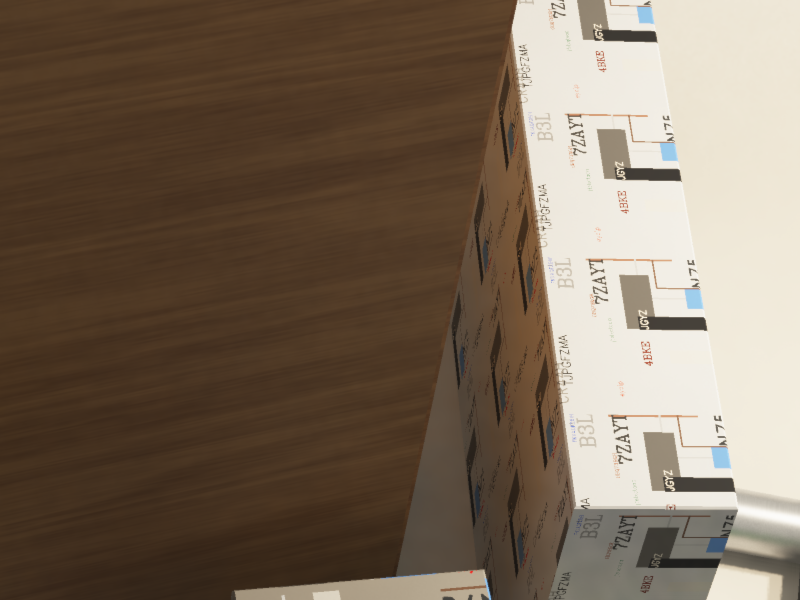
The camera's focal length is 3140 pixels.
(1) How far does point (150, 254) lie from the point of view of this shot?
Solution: 0.96 metres
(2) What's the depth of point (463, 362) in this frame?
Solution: 1.35 metres
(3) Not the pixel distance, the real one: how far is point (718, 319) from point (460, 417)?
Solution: 0.13 metres
